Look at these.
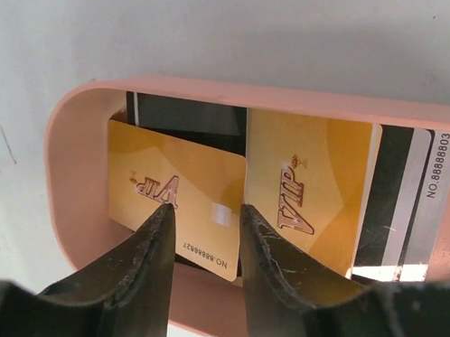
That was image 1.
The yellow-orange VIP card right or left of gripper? right
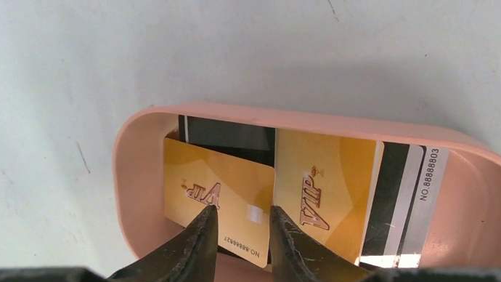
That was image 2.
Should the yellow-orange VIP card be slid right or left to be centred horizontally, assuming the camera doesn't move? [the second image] left
